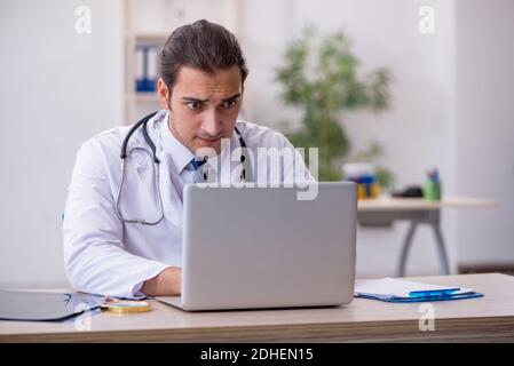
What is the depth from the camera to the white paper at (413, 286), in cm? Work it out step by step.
Edges: (354, 285), (472, 291)
Real span across the view ≈ 26.3 cm
Span in pixels = sqrt((472 - 354)^2 + (291 - 285)^2) = 118 px
Focal length ≈ 1710 px
Depth = focal length * real span / span in pixels = 1710 * 26.3 / 118 = 381.1 cm
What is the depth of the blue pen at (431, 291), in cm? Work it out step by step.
Edges: (408, 294), (460, 290)
Real span across the view ≈ 11.3 cm
Span in pixels = sqrt((460 - 408)^2 + (294 - 290)^2) = 52 px
Depth = focal length * real span / span in pixels = 1710 * 11.3 / 52 = 371.6 cm
